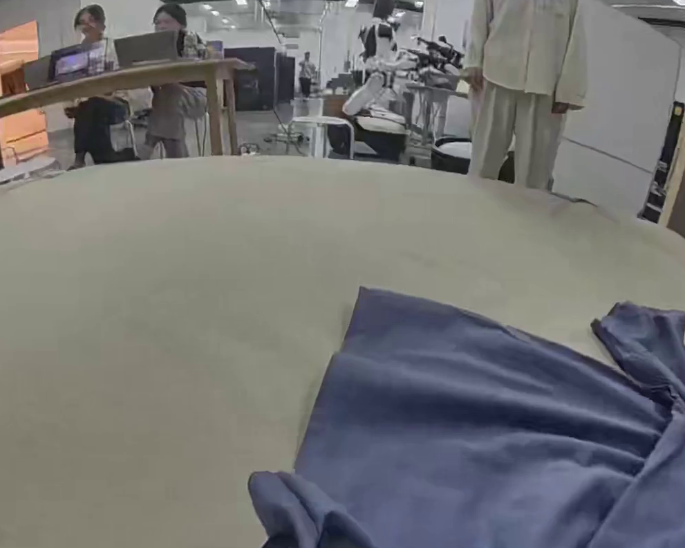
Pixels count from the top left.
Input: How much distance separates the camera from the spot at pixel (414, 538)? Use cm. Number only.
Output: 13.2
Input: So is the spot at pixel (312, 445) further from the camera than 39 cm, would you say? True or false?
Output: false
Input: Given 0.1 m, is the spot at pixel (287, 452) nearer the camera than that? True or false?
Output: false
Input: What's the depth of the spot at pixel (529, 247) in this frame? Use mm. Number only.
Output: 526
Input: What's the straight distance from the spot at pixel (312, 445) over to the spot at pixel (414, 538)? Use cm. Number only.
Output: 7.1
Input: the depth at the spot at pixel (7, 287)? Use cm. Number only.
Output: 31.5
